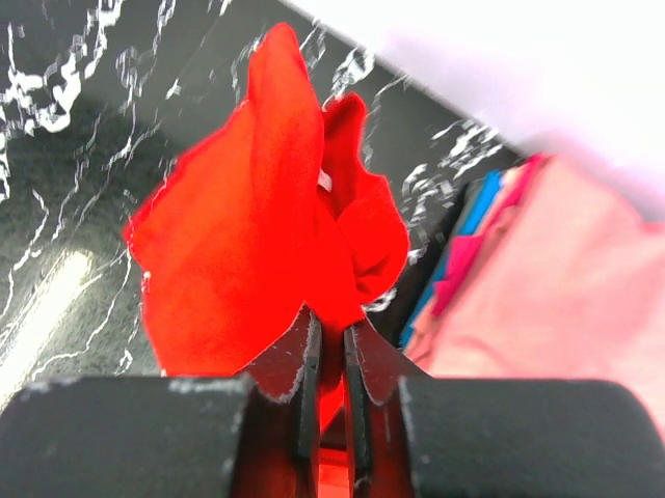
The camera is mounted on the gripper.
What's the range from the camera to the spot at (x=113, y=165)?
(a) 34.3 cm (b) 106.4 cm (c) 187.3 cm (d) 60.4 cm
(a)
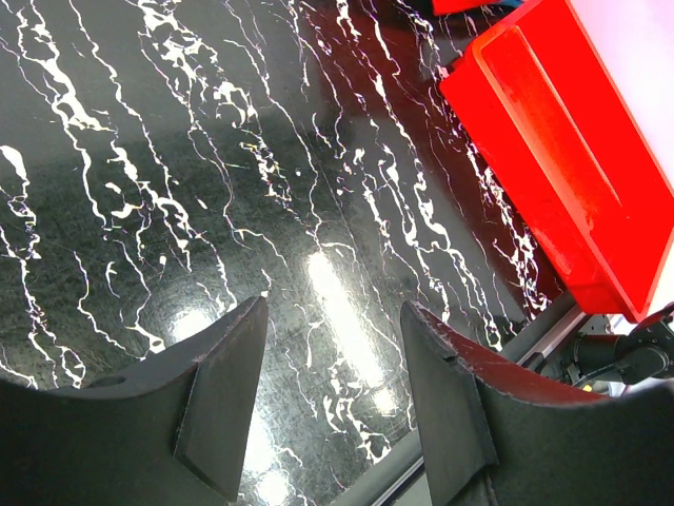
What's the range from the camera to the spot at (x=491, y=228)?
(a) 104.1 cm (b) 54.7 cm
(b)
